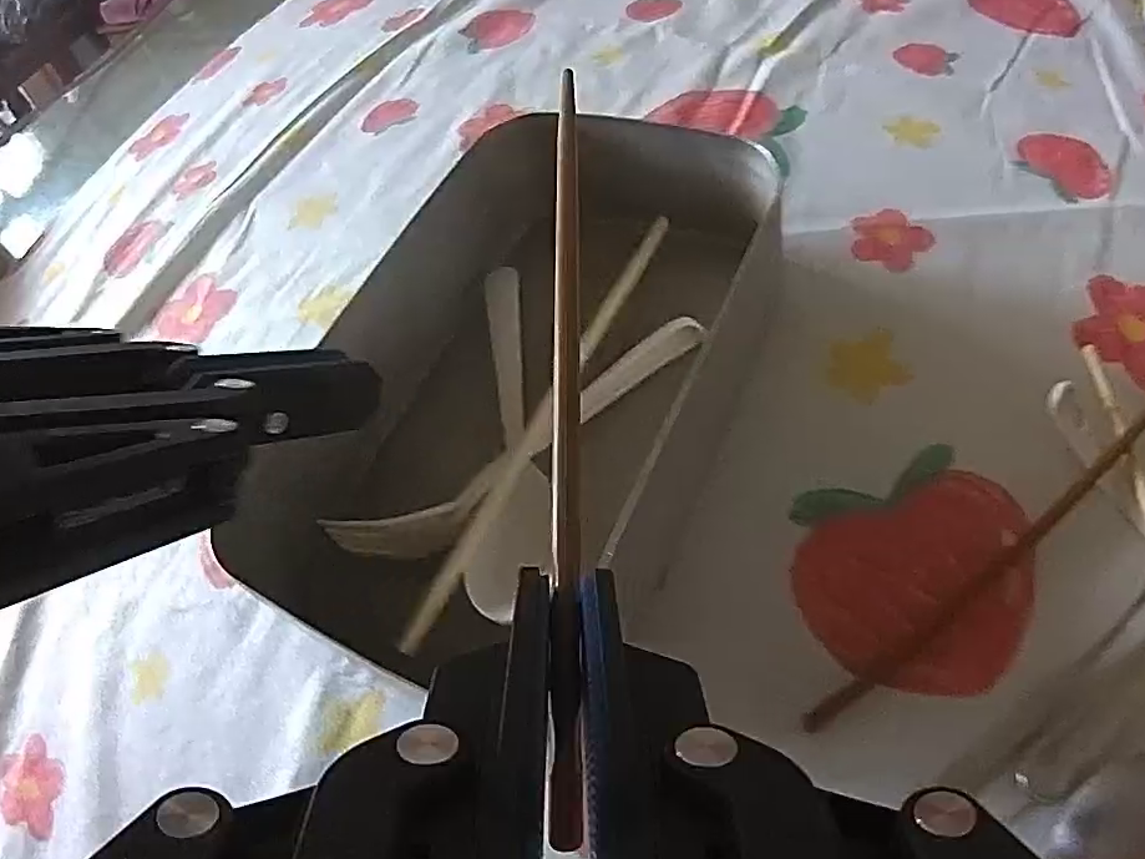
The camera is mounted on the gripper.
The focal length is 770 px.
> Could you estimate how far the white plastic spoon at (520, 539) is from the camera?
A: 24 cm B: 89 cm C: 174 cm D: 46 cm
A
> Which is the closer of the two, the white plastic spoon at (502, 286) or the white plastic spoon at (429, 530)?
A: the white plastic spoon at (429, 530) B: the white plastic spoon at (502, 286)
A
